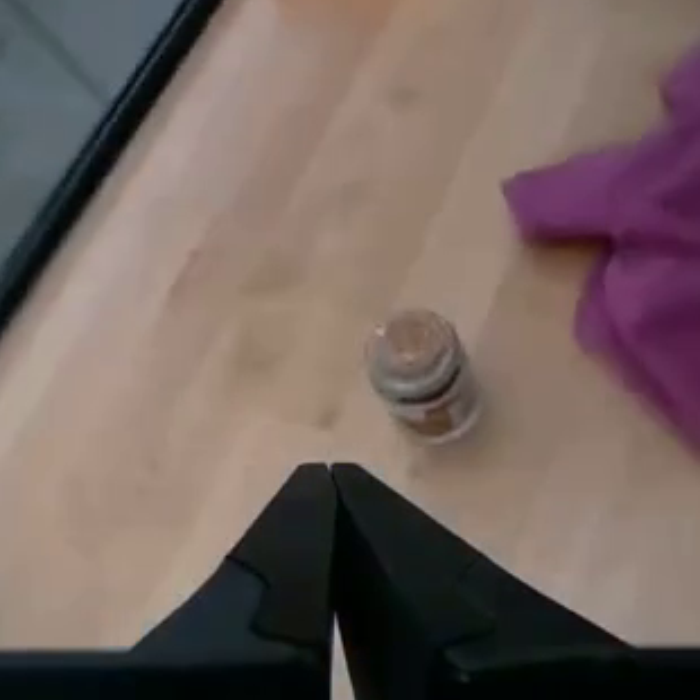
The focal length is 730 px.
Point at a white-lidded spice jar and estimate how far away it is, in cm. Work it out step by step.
Position in the image: (421, 378)
Opposite edges: (383, 396), (466, 355)
Span in pixels = sqrt((466 - 383)^2 + (396 - 355)^2) = 93 px
Physical span: about 3.7 cm
Depth = focal length * physical span / span in pixels = 730 * 3.7 / 93 = 29.0 cm
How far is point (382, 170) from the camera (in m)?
0.42
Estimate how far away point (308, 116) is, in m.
0.46
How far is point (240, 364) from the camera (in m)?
0.40
